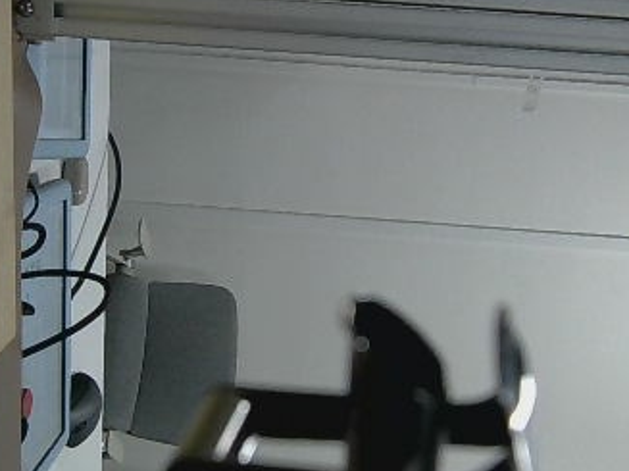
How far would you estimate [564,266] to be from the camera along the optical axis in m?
2.533

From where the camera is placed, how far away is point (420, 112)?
244.4 centimetres

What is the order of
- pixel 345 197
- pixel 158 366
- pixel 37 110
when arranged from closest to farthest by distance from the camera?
1. pixel 37 110
2. pixel 158 366
3. pixel 345 197

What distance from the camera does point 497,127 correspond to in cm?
245.1

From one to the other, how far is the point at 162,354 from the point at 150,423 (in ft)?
0.594

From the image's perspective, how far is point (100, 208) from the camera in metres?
1.219

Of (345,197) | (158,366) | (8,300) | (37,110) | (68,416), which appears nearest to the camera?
(8,300)

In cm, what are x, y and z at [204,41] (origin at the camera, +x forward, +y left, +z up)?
(51.3, 6.4, 11.3)

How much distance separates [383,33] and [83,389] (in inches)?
30.07

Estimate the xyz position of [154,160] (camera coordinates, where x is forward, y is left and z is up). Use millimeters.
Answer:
(2481, 449, 211)

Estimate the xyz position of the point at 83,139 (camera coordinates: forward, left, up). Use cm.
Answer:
(95.1, 24.9, 10.4)

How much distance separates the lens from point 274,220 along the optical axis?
2507 millimetres

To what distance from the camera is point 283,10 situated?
50.3 cm

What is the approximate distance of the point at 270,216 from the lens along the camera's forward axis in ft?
8.219

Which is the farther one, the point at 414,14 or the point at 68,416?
the point at 68,416

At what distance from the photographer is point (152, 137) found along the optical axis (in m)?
2.465

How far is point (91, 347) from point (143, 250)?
44.01 inches

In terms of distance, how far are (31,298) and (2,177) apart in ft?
1.305

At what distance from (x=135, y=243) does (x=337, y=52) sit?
2.001 m

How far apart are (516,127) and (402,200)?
366 millimetres

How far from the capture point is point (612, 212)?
2502mm

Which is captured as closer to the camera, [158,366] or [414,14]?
[414,14]
